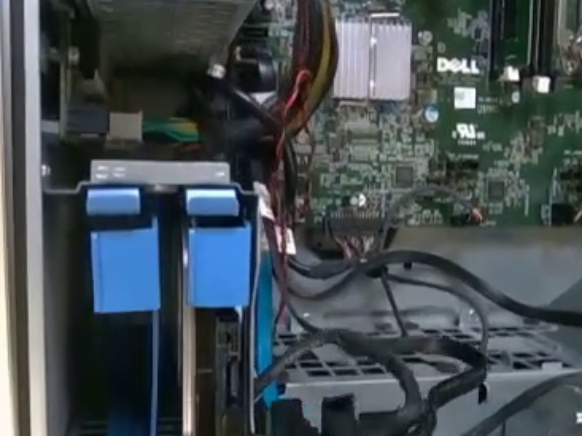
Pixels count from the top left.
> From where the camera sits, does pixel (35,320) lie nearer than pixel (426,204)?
yes
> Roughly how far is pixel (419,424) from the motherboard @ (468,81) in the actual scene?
19.9 centimetres
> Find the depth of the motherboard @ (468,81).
37.3 centimetres
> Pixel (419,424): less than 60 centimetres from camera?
yes
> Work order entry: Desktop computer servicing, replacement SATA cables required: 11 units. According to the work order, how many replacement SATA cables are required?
The work order specifies that 11 units are required.
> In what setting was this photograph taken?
The photograph shows the interior of an opened computer case.
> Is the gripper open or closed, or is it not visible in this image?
No gripper is clearly visible.
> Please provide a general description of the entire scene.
The image shows the inside of a computer, with a green circuit board bearing the Dell logo at the upper right. Two blue plastic tabs are located at the left beneath a metal bracket. Black cables run across the lower right, and a bundle of multicoloured wires descends near the top centre.
